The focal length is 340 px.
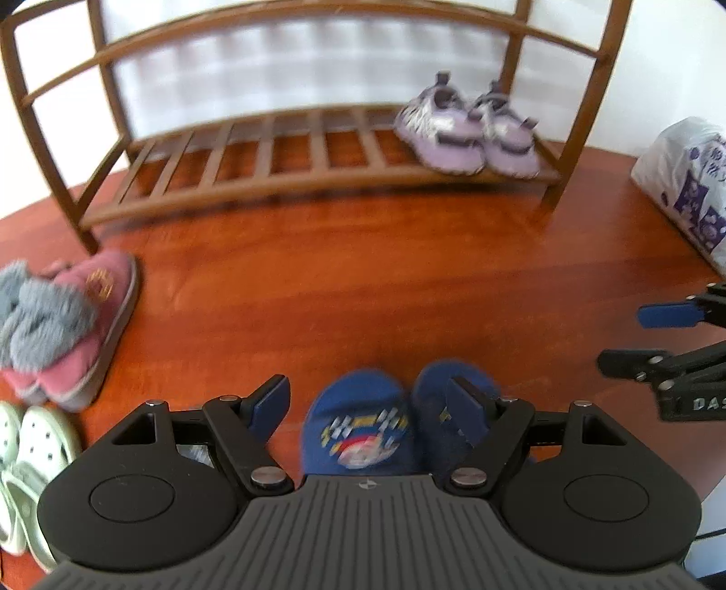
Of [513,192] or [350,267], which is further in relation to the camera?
[513,192]

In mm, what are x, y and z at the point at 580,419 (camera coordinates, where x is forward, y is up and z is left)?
(79, -34, -59)

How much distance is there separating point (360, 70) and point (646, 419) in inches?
24.46

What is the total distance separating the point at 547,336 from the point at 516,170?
8.03 inches

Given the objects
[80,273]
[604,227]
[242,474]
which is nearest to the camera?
[242,474]

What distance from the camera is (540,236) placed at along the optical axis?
1.350 ft

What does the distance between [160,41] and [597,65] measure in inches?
18.69

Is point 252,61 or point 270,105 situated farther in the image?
point 270,105

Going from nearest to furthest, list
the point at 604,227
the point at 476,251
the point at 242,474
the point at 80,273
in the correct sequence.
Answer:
the point at 242,474, the point at 80,273, the point at 476,251, the point at 604,227

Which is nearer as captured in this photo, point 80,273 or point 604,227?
point 80,273

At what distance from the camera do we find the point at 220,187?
35.4 centimetres

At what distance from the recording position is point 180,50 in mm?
358

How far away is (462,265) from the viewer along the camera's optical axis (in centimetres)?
37.1

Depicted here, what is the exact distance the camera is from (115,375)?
0.267 metres

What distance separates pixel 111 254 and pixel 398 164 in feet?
1.353

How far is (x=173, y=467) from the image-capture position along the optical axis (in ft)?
0.190

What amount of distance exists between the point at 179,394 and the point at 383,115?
513mm

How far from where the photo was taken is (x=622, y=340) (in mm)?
321

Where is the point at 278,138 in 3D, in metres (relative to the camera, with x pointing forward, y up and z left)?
(0.526, 0.276, 0.157)

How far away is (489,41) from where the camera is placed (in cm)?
42.9

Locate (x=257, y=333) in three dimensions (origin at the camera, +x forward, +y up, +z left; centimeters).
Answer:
(30.8, -3.3, 10.5)

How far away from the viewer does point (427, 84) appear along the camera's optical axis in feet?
1.619

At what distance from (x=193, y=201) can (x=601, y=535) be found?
0.426 m
